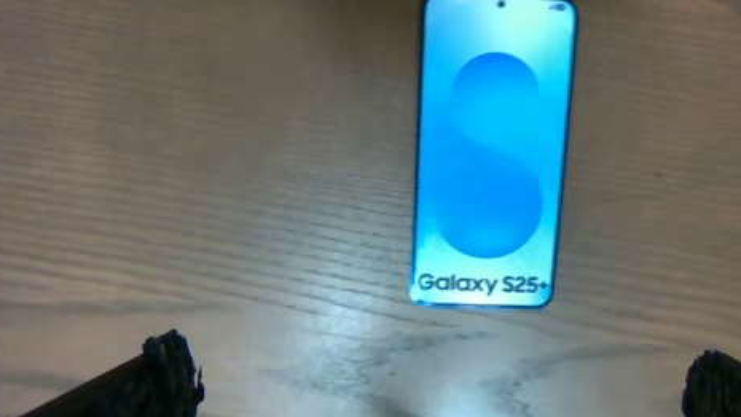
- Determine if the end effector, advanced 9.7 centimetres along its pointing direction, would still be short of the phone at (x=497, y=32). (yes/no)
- Yes
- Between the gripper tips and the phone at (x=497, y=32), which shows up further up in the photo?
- In the photo, the phone at (x=497, y=32) appears further up.
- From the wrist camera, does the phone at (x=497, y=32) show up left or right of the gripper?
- Should be right.
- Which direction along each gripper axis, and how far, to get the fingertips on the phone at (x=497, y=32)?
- Move the gripper 2.7 centimetres to the right, 3.5 centimetres up and 18.5 centimetres forward.
